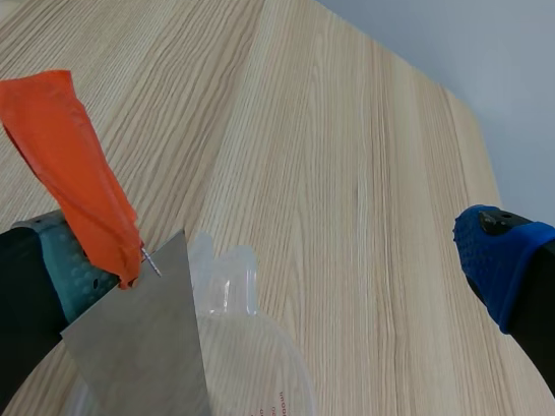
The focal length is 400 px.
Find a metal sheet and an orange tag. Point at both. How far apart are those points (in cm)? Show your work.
Metal sheet: at (134, 345), depth: about 11.2 cm
Orange tag: at (46, 121), depth: about 7.8 cm
Difference across the image: about 5.6 cm
Depth difference = 11.2 - 7.8 = 3.4 cm
Total distance = sqrt(difference across the image^2 + depth difference^2) = sqrt(5.6^2 + 3.4^2) = 6.6 cm
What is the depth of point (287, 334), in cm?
27.8
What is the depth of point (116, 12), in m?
0.34
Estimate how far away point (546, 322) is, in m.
0.08
